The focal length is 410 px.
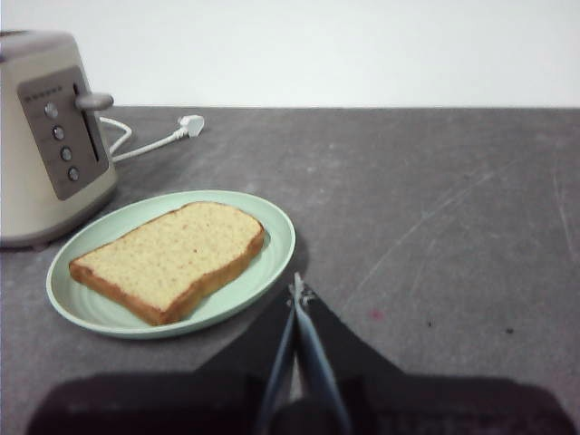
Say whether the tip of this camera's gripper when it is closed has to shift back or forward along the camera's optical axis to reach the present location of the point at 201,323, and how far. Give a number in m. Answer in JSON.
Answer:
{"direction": "forward", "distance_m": 0.140}

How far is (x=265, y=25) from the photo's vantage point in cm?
72.8

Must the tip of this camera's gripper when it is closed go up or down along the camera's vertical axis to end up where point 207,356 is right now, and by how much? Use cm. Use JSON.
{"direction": "down", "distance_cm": 6.8}

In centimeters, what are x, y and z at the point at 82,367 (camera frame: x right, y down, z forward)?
(-14.3, 10.1, 27.4)

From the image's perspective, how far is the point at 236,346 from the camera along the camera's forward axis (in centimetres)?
8.9

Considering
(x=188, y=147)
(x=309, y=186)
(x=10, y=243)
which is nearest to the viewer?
(x=10, y=243)

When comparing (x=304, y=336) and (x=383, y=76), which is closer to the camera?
(x=304, y=336)

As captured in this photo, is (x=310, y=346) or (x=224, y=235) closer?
(x=310, y=346)

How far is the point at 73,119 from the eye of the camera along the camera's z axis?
1.287 ft

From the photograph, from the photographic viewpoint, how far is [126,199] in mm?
483

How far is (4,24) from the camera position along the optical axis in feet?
2.639

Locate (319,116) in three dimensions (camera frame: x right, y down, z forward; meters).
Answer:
(0.040, -0.179, 0.730)

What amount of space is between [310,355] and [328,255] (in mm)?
271

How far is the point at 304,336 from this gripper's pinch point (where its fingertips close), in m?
0.028

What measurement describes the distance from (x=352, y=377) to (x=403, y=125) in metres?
0.633

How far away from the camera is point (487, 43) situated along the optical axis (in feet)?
2.214

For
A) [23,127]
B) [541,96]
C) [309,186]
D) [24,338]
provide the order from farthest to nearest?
[541,96], [309,186], [23,127], [24,338]

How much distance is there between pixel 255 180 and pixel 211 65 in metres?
0.378

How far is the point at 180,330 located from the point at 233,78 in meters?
0.618

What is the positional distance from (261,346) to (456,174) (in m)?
0.460

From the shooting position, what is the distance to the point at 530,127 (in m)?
0.620

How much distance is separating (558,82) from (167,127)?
0.667 meters

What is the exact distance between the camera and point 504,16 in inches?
25.63

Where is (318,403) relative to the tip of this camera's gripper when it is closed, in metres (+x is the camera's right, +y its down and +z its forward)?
(0.005, 0.016, -0.042)

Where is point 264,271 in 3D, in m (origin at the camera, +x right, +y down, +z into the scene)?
(-0.028, 0.047, 0.346)

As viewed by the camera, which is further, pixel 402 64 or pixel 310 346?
pixel 402 64

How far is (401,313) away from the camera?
0.303 meters
